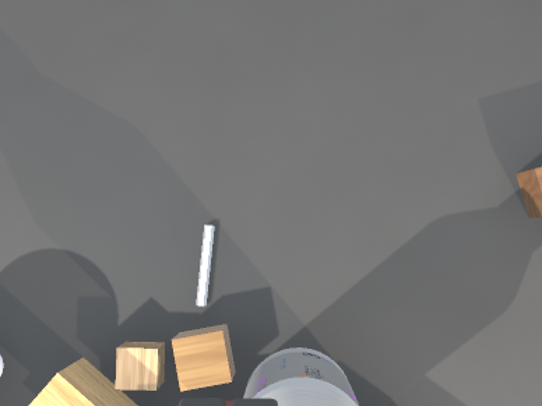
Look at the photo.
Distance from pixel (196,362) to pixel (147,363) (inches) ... 1.1
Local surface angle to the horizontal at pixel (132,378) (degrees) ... 0
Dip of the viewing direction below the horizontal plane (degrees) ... 87
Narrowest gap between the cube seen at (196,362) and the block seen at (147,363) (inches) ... 0.4
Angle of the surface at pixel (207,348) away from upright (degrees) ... 90
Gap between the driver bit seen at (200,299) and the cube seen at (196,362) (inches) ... 0.5
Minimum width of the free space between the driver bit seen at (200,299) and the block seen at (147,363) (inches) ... 1.1
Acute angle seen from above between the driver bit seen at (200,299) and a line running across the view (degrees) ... 84
